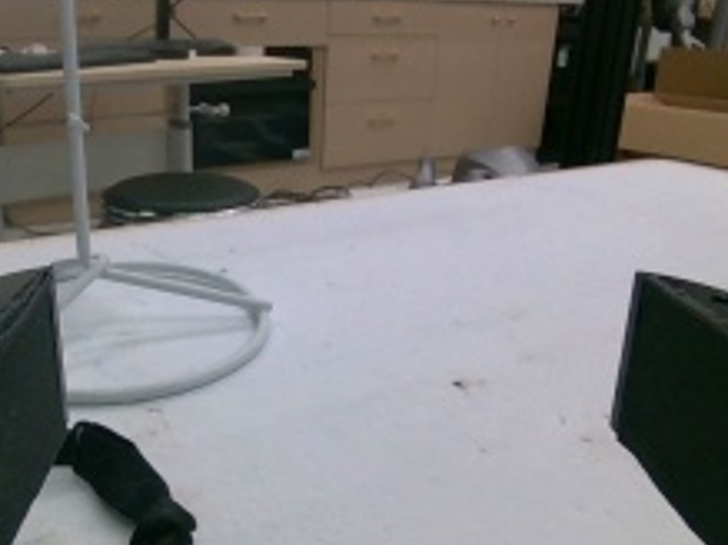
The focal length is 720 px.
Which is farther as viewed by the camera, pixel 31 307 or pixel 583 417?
pixel 583 417

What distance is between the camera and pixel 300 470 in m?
0.224

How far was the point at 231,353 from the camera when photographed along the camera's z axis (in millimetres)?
294

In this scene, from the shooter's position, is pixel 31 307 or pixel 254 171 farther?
pixel 254 171

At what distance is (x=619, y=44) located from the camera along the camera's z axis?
1.524m

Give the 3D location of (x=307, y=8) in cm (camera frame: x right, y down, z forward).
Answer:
(-24.0, -108.6, 296.1)

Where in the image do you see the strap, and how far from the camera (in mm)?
(154, 533), 176 mm

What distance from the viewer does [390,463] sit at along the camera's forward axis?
0.757ft

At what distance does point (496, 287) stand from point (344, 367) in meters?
0.126

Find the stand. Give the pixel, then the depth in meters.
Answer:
(157, 314), 0.327 meters

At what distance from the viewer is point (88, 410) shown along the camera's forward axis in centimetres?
24.4

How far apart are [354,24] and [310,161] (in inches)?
24.13

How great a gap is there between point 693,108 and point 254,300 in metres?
2.400

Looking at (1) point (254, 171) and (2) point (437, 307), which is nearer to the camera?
(2) point (437, 307)

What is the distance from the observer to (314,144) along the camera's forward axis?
3230 mm

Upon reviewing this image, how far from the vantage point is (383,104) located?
337.4cm

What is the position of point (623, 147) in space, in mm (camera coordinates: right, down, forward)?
(756, -370, 2253)

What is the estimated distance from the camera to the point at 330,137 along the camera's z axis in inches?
128.78

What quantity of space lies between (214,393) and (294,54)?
2.940m
